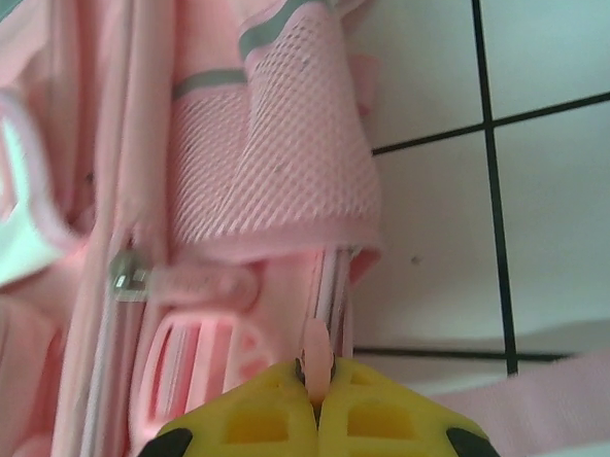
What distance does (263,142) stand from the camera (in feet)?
0.401

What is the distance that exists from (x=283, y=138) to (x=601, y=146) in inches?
5.00

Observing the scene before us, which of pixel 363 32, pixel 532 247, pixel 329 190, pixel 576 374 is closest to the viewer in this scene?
pixel 329 190

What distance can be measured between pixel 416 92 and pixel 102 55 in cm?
14.3

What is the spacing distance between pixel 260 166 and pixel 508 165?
0.115 meters

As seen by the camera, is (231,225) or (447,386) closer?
(231,225)

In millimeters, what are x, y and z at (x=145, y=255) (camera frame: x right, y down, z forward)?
(-47, 8, 121)

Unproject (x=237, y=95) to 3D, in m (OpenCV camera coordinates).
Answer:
(-0.024, -0.048, 0.147)

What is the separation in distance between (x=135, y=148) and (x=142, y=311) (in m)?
0.053

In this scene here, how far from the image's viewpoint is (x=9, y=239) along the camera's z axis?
146mm

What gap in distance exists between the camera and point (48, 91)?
0.157m

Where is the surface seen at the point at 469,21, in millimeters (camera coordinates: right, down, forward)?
(80, -101, 197)

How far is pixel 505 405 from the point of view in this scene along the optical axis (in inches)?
5.59

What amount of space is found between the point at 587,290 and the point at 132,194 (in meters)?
0.165

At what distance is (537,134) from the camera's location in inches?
6.69

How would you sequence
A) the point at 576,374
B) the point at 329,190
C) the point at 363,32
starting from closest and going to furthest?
the point at 329,190
the point at 576,374
the point at 363,32

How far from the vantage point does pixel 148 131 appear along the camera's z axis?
0.454ft

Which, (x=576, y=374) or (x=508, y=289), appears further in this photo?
(x=508, y=289)

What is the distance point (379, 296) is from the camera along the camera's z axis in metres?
0.195

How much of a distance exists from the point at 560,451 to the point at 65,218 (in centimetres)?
18.5

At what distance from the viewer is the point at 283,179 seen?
4.55 inches

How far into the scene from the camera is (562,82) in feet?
0.553

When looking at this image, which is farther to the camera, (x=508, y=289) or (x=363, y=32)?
(x=363, y=32)
